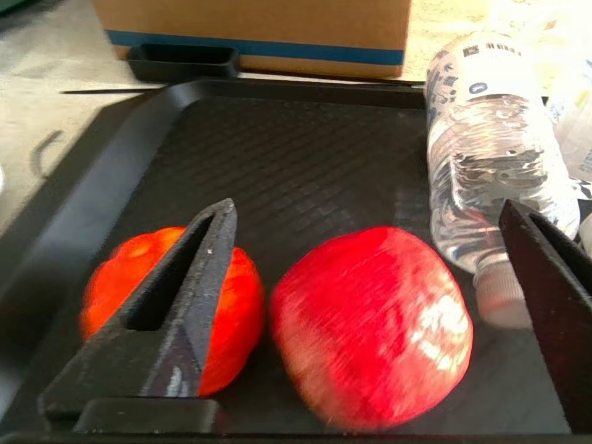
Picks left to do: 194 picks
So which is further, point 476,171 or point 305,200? point 305,200
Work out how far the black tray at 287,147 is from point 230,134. about 0.047 m
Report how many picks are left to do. 194 picks
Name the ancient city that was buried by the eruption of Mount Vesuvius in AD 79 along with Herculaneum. Pompeii
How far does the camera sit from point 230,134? about 0.315 m
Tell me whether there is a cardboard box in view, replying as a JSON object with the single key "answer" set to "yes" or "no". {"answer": "yes"}
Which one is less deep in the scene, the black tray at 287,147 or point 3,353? point 3,353
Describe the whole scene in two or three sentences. A shiny red, round fruit-like object and an orange-red one sit in a black tray between dark gripper fingers. A clear plastic bottle with a white cap lies to the right. Behind the tray is a brown cardboard box with a blue stripe, on a pale surface.
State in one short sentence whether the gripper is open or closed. The gripper is open.
